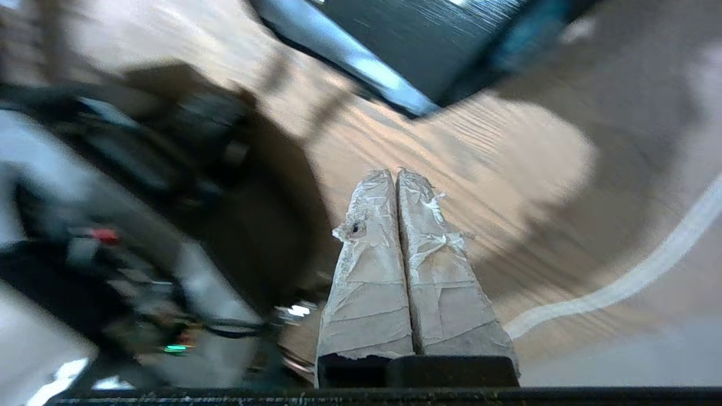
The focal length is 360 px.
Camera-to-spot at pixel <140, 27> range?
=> 21.3 in
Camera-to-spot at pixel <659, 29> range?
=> 12.8 in
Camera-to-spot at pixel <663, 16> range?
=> 12.6 in
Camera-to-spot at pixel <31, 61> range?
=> 27.0 in
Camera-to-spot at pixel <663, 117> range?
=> 14.2 in
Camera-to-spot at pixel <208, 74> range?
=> 21.4 in
